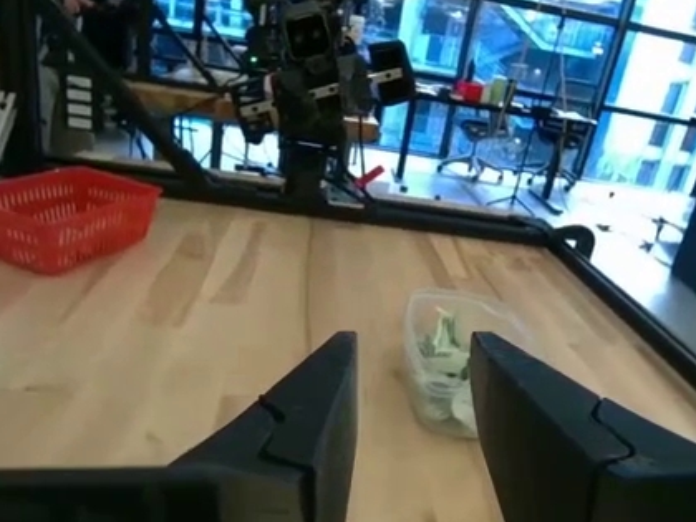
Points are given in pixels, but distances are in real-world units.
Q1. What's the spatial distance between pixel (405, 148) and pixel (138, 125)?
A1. 3745 mm

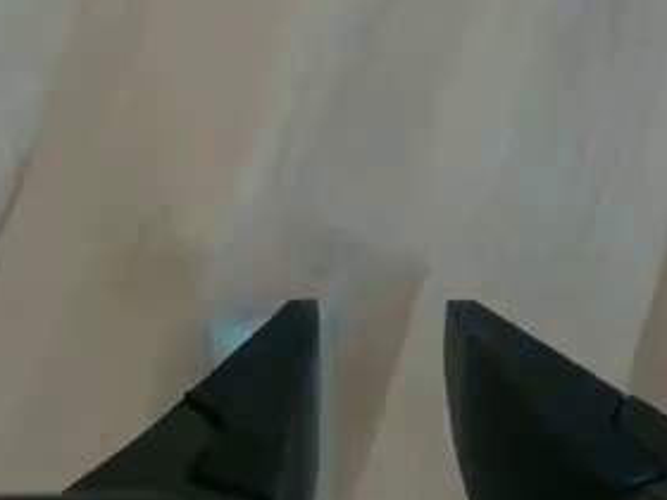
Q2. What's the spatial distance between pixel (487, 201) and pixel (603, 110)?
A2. 30 mm

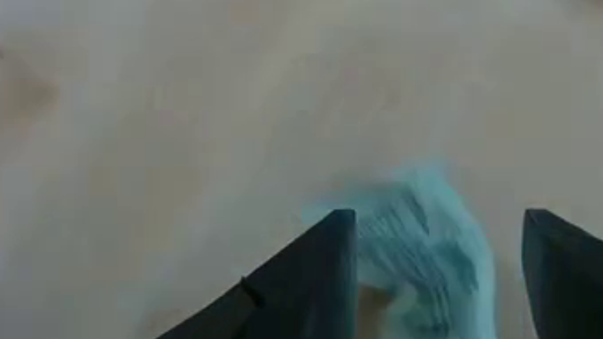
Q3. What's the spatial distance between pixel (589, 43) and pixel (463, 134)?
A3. 42 mm

